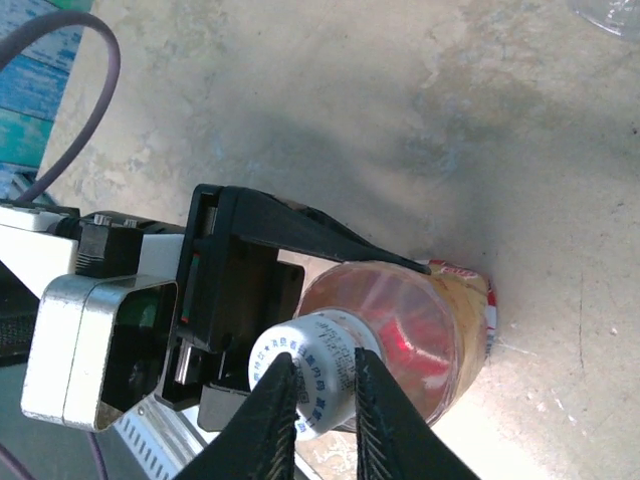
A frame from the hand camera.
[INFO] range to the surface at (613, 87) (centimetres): 22.2
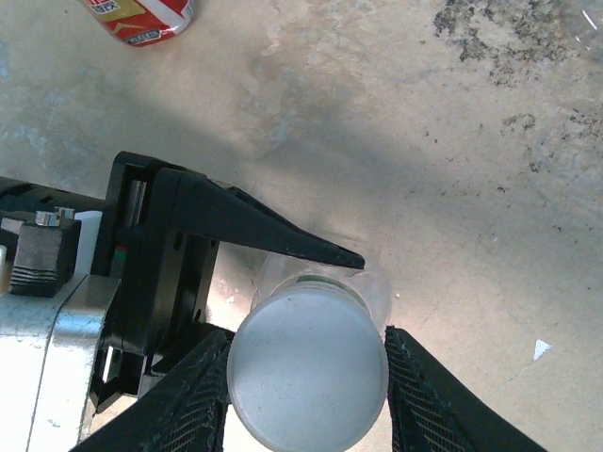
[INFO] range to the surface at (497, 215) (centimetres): 24.6
